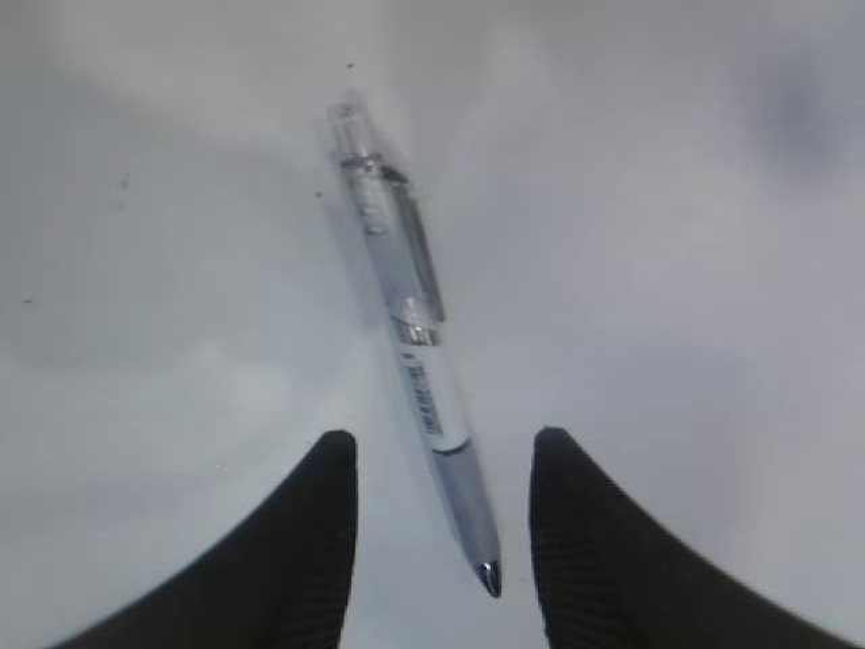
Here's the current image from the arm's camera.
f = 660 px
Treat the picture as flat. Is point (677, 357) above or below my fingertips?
above
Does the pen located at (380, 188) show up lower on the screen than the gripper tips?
no
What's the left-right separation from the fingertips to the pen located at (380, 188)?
left: 1.5 cm
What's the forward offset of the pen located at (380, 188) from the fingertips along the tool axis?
6.2 cm
